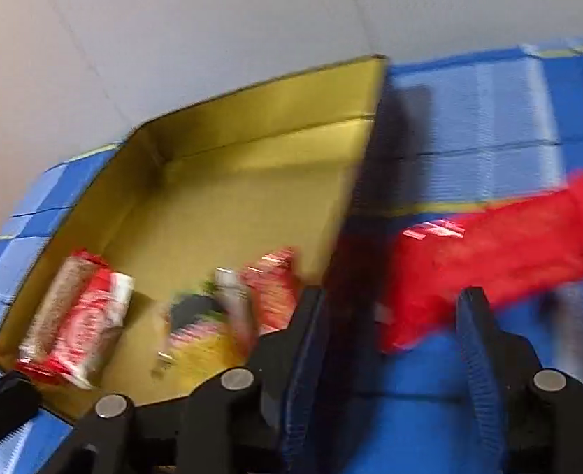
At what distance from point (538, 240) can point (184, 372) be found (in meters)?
0.168

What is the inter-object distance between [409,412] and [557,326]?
0.071m

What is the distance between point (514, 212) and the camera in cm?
17.9

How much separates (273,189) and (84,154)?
498 mm

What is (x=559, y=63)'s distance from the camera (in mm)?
253

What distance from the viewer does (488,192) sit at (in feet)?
0.698

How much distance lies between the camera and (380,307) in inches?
7.66

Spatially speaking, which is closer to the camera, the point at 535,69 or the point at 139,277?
the point at 535,69

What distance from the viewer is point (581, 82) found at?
0.229 m

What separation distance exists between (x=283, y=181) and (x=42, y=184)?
1.931 feet

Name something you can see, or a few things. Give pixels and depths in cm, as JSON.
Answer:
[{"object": "long red pack", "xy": [499, 256], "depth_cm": 17.0}, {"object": "tin", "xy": [226, 200], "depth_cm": 33.2}]

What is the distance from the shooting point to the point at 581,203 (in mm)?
163

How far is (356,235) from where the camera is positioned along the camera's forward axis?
0.647 feet

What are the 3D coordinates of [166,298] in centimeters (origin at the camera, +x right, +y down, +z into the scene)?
(-8.7, 4.3, 28.6)

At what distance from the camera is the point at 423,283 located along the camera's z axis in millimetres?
184

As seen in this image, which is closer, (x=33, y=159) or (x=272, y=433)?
(x=272, y=433)

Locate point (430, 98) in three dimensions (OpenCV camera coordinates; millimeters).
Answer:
(103, -104, 296)
